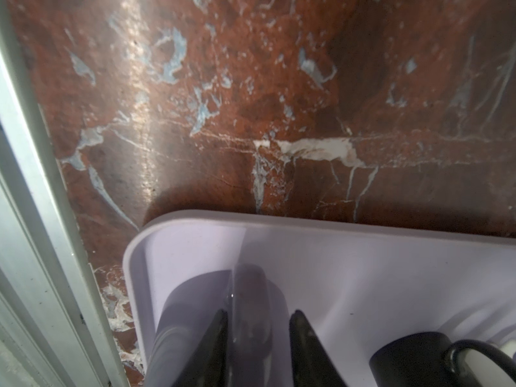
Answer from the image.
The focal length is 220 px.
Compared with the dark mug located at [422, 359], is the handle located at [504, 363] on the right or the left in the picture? Right
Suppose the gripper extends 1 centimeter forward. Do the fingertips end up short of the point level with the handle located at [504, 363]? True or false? True
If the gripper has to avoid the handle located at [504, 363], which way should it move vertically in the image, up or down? Up
